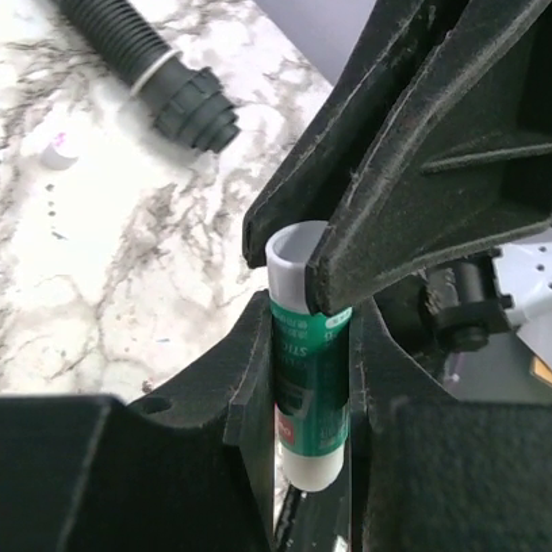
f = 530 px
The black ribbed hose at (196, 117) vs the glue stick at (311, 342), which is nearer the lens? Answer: The glue stick
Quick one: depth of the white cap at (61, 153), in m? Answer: Around 0.367 metres
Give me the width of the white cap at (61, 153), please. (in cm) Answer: Around 2.5 centimetres
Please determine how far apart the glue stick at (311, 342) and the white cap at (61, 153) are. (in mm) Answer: Around 324 millimetres
